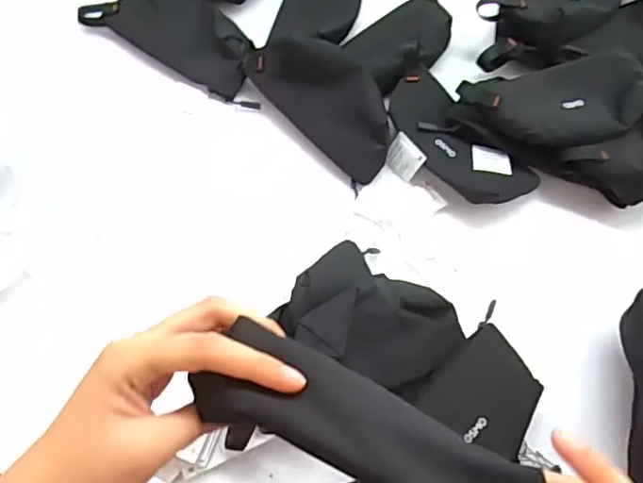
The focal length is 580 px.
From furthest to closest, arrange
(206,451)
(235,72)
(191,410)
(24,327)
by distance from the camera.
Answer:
(235,72) → (24,327) → (206,451) → (191,410)

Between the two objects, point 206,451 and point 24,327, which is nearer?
point 206,451

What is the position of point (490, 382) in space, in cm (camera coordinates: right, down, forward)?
(16.2, 13.5, 55.4)

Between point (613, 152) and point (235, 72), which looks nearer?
point (613, 152)

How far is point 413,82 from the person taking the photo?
67.5cm

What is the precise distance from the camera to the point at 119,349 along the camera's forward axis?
0.266 metres

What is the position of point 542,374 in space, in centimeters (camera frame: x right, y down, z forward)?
(21.8, 13.1, 57.2)

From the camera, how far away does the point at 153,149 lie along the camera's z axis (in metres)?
0.677

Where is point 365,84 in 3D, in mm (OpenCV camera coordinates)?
(49, -177, 651)

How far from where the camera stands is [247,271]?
0.646 m

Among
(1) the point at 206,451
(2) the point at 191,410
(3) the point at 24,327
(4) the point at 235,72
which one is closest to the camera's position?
(2) the point at 191,410

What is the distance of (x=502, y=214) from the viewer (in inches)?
25.30

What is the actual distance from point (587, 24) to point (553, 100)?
12.7 centimetres

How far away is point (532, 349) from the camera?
0.583m

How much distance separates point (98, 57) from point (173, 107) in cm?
11.7

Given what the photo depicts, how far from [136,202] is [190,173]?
0.230 ft

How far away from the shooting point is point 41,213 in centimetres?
63.3

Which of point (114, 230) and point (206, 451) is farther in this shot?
point (114, 230)

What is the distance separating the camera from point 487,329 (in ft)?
1.889

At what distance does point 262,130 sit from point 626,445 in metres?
0.502

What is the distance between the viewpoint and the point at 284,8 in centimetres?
73.3

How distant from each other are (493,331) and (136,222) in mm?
404

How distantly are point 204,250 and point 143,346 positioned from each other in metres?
0.391
